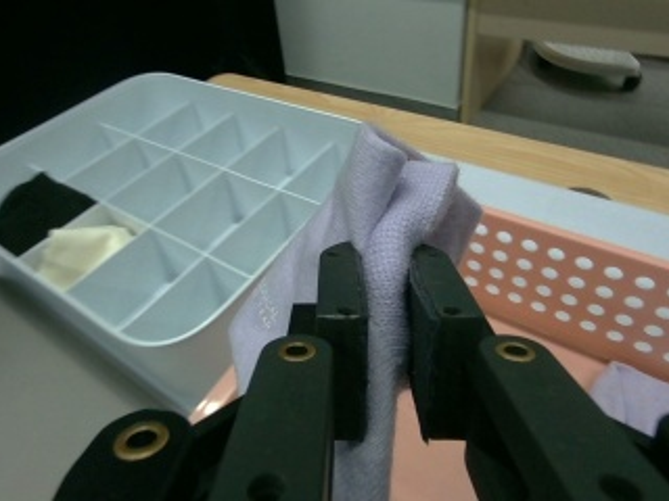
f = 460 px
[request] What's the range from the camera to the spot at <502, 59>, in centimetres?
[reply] 165.8 cm
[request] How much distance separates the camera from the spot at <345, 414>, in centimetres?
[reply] 7.7 cm
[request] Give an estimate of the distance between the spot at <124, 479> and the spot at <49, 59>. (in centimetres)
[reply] 130.1 cm
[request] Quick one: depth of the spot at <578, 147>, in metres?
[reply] 1.400 m
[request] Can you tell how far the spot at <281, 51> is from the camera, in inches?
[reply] 63.3 in
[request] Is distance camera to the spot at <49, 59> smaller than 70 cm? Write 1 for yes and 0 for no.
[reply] 0
